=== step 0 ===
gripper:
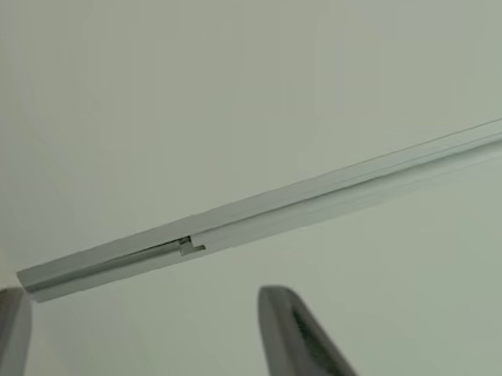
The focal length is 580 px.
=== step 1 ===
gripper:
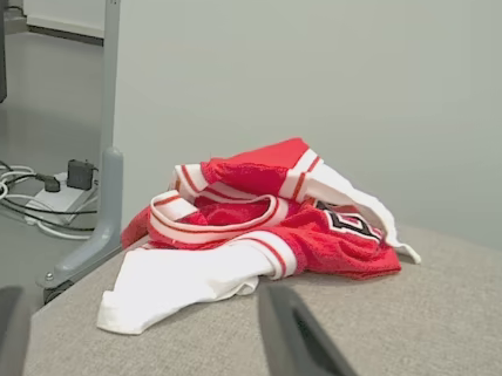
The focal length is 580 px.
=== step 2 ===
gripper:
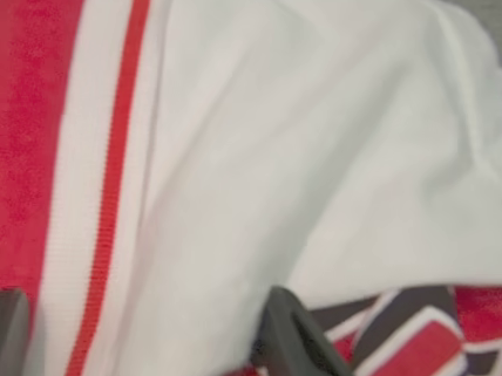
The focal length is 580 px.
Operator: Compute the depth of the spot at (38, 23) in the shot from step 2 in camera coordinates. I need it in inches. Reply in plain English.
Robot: Roughly 4.4 in from the viewpoint.
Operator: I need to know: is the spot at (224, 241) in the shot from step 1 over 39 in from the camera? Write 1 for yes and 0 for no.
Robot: 0
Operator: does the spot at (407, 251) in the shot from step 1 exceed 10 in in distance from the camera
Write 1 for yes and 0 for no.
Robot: 1
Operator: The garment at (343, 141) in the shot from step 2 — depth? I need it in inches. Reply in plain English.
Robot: Estimated at 4.5 in.
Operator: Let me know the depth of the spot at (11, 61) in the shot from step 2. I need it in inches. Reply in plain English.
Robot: Its depth is about 4.3 in.
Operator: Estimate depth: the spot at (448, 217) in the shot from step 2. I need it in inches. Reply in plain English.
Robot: Around 4.4 in.
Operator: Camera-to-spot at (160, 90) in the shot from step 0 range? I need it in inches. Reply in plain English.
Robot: The depth is 27.6 in.
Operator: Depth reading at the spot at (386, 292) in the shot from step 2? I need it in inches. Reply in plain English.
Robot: That's 4.1 in.
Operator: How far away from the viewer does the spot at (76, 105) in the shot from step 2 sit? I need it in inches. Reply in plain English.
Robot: I'd estimate 4.4 in.
